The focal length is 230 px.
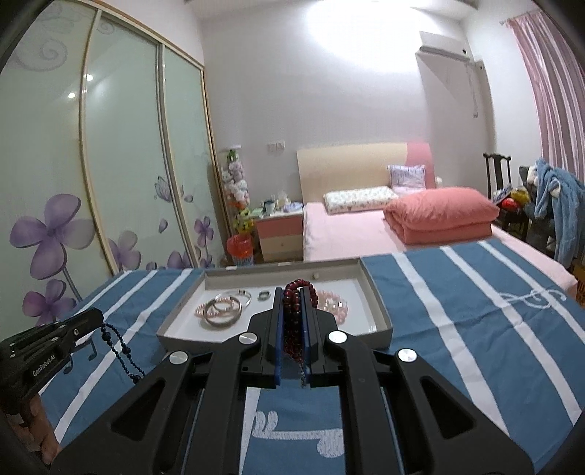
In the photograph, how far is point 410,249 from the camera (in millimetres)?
1140

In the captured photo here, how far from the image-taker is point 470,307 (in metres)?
0.26

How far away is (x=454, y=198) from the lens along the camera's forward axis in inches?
43.14

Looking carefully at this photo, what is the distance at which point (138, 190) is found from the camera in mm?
1142

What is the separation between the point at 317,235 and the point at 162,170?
1.22 metres

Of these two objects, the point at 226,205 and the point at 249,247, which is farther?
the point at 226,205

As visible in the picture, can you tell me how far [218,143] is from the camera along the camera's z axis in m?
2.23

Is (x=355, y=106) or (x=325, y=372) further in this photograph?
(x=355, y=106)

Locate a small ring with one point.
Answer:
(263,295)

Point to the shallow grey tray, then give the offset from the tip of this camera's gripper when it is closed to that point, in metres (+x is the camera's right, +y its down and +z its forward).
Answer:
[380, 318], offset (0.122, 0.077, 0.156)

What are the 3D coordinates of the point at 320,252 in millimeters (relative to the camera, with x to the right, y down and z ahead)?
(158, 89, 1285)

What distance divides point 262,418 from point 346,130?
2.41m

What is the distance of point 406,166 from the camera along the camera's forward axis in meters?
2.09

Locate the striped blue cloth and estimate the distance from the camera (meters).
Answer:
(456, 311), 0.267 meters

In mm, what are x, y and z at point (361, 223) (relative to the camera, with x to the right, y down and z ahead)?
(514, -104, 1623)

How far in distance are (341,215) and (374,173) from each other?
2.374ft

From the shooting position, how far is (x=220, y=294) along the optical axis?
422mm

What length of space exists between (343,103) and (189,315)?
2.38 meters

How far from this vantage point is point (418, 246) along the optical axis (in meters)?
1.14

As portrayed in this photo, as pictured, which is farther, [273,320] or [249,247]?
[249,247]
